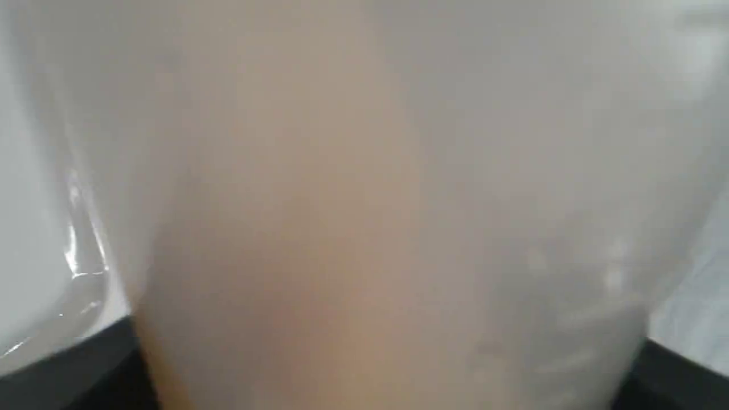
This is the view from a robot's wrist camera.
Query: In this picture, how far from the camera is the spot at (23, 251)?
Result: Estimated at 24.1 centimetres.
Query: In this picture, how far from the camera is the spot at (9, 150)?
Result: Estimated at 23.1 centimetres.
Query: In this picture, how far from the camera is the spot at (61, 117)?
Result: Estimated at 24.7 centimetres.
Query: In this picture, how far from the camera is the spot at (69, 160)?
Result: Estimated at 25.6 centimetres.
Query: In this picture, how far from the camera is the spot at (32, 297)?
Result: Estimated at 24.7 centimetres.
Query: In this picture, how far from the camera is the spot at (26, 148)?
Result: Estimated at 23.9 centimetres.
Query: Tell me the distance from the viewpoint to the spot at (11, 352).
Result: Roughly 23.6 centimetres.
